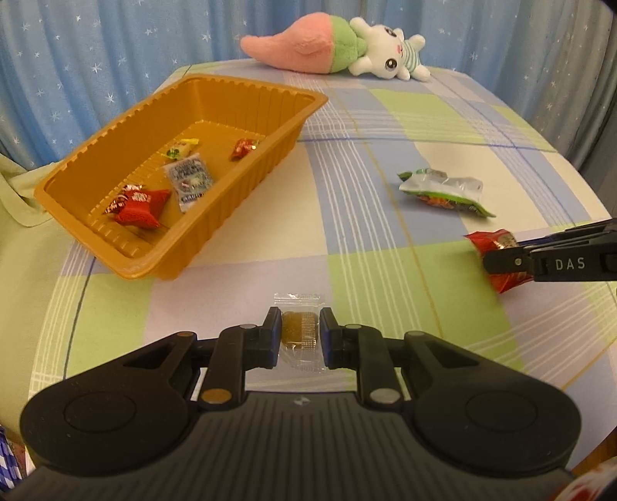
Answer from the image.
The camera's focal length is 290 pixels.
From the lens, the spot at 207,62 is about 62.5 cm away.
From the spot at 350,320 to the spot at 517,111 it is 105.7 cm.
Relative to the camera, the spot at 476,358 sits at a depth of 6.9 cm.
Of the spot at 517,111 and the spot at 369,169, the shallower in depth is the spot at 369,169.
The spot at 207,62 and the spot at 369,169 are 60.5 cm apart.
The estimated distance from the spot at 144,305 to the spot at 324,218 is 17.5 cm.
The distance between the lens and the spot at 144,305 is 20.3 cm.
